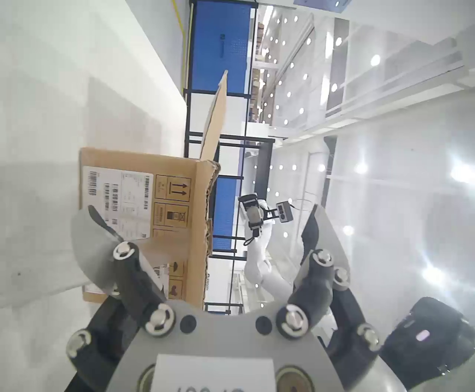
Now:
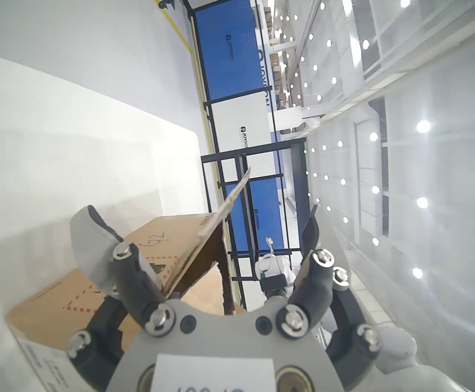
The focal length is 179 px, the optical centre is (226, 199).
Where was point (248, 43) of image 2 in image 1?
[237, 49]
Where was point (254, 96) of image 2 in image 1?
[233, 99]
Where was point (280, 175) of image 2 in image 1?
[241, 178]
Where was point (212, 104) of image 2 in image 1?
[192, 93]
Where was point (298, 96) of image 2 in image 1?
[269, 115]
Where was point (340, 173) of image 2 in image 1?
[288, 193]
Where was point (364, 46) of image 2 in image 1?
[332, 89]
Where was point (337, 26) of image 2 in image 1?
[316, 65]
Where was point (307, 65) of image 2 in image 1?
[283, 90]
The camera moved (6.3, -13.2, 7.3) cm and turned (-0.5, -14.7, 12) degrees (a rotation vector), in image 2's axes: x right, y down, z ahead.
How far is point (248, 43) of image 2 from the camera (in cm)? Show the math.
In image 1: (237, 49)
Lens distortion: too large to triangulate
Estimated depth ~ 267.9 cm
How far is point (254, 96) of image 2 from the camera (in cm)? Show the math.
In image 1: (233, 99)
Lens distortion: small
With the camera's turn undone = (233, 99) rotated by (0.5, 14.7, -12) degrees = (258, 90)
Shift in y = 90 - 96 = -6 px, too small to triangulate
Estimated depth ~ 284.7 cm
